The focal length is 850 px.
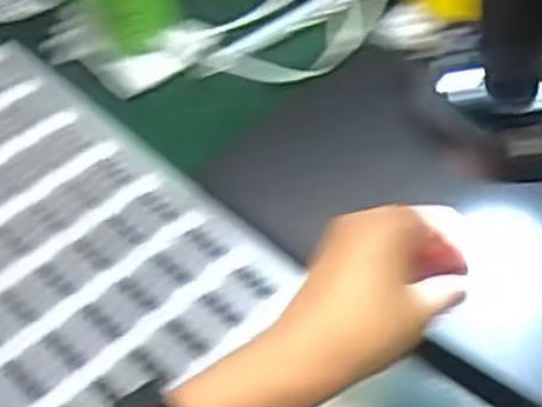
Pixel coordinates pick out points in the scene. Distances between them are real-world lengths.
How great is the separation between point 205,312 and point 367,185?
0.431 feet

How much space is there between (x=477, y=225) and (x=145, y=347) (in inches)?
8.45

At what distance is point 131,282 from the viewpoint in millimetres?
549

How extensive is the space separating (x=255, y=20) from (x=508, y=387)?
37.3 cm

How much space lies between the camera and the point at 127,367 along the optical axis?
0.509 m

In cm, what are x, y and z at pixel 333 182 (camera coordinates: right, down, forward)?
(4.2, -1.3, 56.9)

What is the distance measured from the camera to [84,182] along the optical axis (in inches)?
24.11

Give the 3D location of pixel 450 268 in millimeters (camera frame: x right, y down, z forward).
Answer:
(91, 32, 425)

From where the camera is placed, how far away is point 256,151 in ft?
1.985

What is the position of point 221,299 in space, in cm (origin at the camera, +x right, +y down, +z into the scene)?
(-2.8, 5.8, 52.9)

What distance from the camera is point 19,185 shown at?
24.42 inches

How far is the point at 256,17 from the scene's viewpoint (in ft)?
2.328

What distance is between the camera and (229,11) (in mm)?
719

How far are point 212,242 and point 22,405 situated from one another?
14.3 cm

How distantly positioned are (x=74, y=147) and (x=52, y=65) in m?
0.092

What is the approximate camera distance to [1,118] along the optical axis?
26.06 inches

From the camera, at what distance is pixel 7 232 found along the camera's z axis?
0.586m
